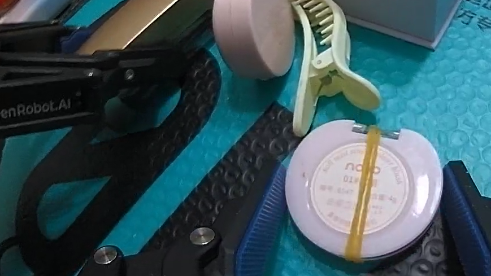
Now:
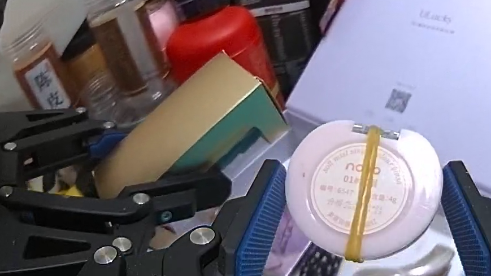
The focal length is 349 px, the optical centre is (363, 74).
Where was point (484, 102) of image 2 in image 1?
out of view
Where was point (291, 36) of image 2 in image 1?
out of view
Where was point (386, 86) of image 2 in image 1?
out of view
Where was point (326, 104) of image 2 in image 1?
out of view
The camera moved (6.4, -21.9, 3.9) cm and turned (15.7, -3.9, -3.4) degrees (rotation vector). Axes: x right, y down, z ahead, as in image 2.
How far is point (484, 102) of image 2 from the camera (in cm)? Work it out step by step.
Same point in image 1: out of view, so can't triangulate
Estimated depth ≈ 26.9 cm
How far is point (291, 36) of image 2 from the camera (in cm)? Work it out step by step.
Same point in image 1: out of view, so can't triangulate
Estimated depth ≈ 39.7 cm
